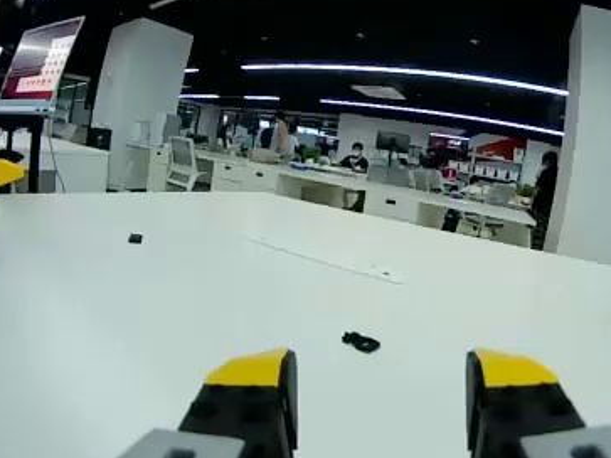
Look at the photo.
> Which is nearer in depth, point (187, 256) or the faint flat sheet at (325, 258)? Answer in a sentence.
In the depth comparison of point (187, 256) and the faint flat sheet at (325, 258), the closer one is point (187, 256).
> Which is nearer in depth, point (335, 300) or point (179, 184)? Answer in a sentence.
In the depth comparison of point (335, 300) and point (179, 184), the closer one is point (335, 300).
> Which is nearer in depth, point (187, 354) or point (322, 191)? Answer in a sentence.
In the depth comparison of point (187, 354) and point (322, 191), the closer one is point (187, 354).
> What's the range from the camera to point (488, 100)? Tell me briefly.
The camera sees point (488, 100) at a depth of 12 feet.
